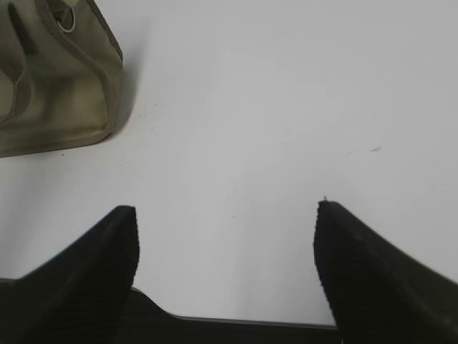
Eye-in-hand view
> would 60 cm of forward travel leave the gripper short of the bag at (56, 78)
no
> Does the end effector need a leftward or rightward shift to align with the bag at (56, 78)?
left
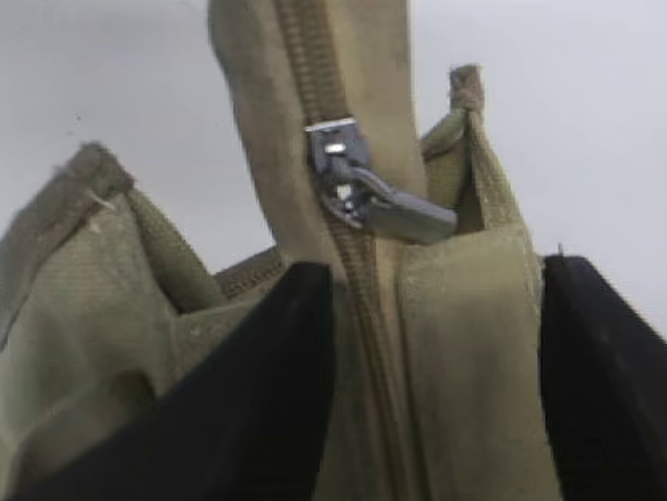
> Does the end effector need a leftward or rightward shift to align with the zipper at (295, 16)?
left
